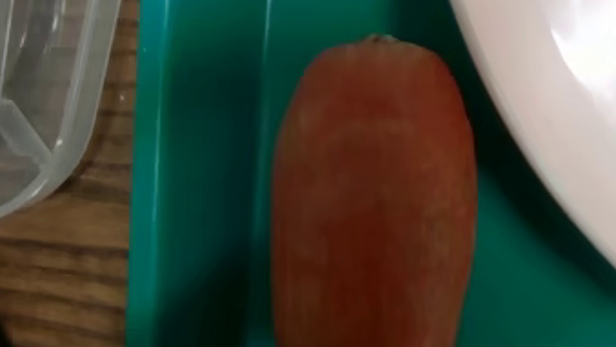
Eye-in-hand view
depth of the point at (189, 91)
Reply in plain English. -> The distance from the camera to the point at (189, 91) is 9.5 cm.
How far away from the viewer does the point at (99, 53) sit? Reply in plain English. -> Measured from the camera, the point at (99, 53) is 10.7 cm away.
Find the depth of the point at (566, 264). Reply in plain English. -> The z-distance from the camera to the point at (566, 264) is 9.8 cm.
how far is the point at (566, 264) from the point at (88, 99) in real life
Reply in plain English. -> From the point at (88, 99) to the point at (566, 264) it is 8.9 cm.
